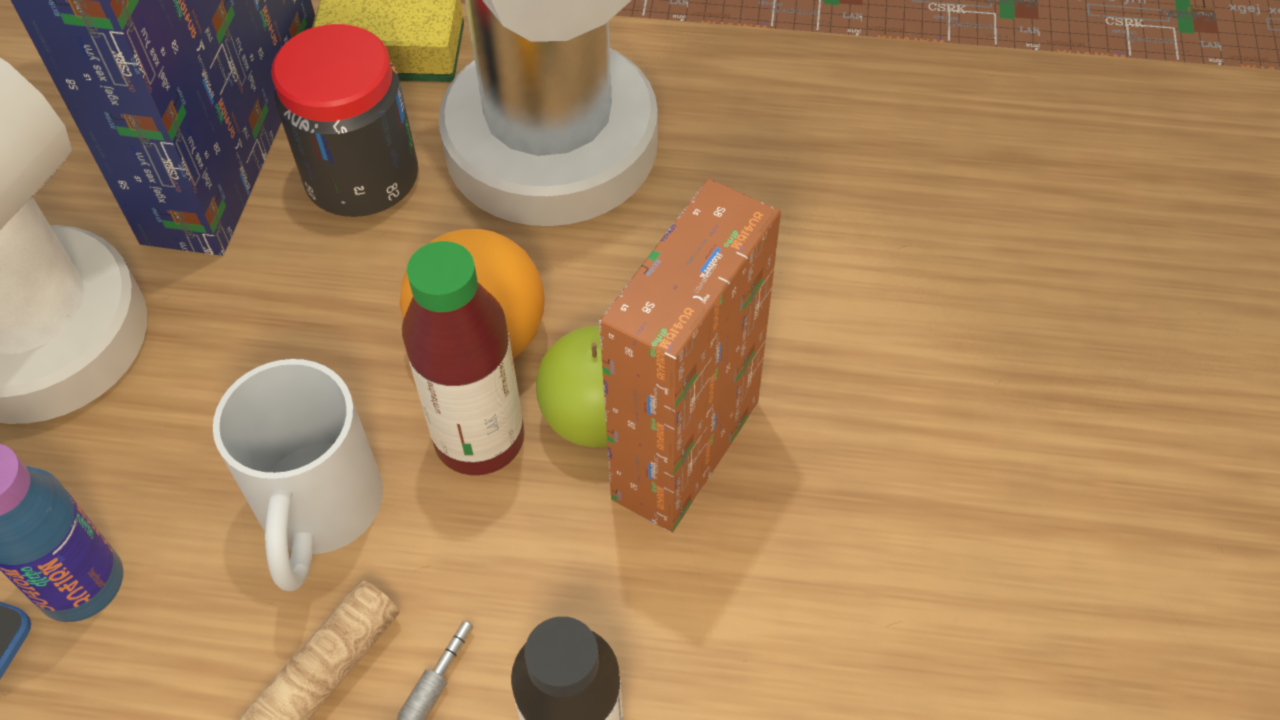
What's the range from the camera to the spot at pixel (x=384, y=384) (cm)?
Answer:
72.7
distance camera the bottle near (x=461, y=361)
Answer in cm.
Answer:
60.8
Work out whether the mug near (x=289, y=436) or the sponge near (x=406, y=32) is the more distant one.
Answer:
sponge
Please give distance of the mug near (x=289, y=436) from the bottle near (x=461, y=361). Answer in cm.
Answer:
13.4
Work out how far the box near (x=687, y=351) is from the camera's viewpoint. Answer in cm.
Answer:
55.0
